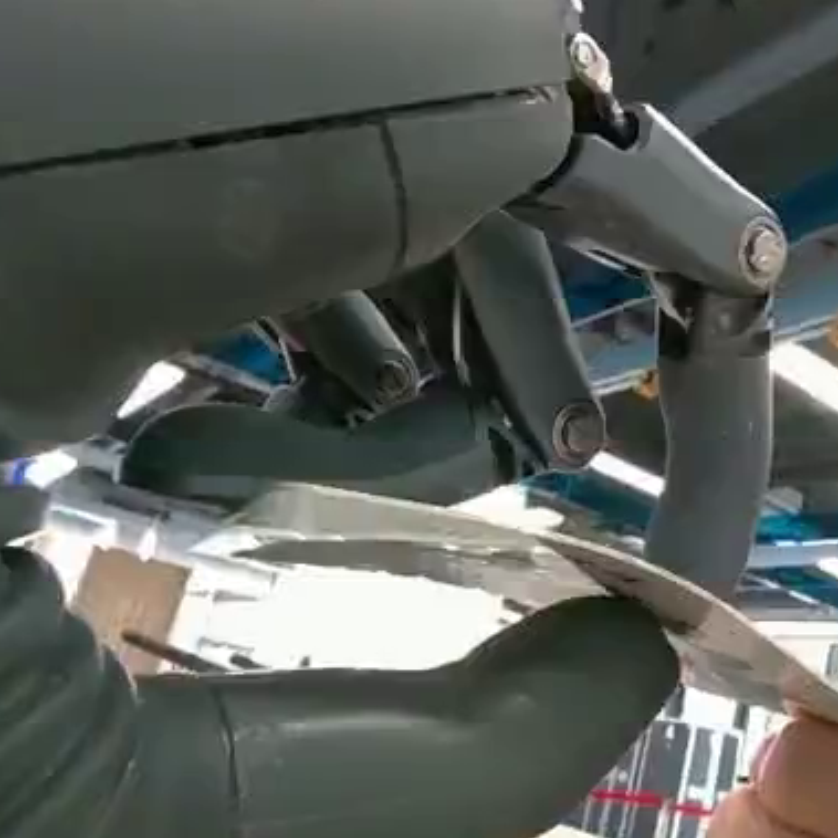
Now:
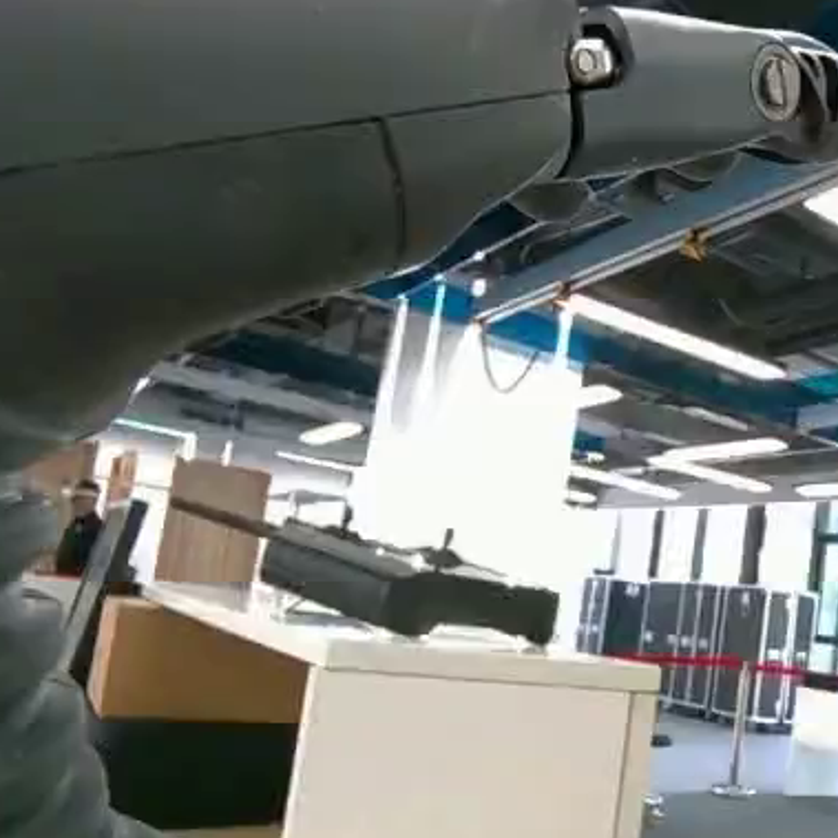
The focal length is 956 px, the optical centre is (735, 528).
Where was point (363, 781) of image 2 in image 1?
out of view
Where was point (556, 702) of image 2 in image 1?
out of view
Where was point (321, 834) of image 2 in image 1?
out of view
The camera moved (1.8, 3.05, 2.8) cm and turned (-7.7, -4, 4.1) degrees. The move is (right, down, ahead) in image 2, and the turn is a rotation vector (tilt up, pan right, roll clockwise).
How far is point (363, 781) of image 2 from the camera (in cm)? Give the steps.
Same point in image 1: out of view, so can't triangulate
Depth by eye ≈ 47.3 cm
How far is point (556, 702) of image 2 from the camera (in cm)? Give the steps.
Same point in image 1: out of view, so can't triangulate
Depth by eye ≈ 53.0 cm
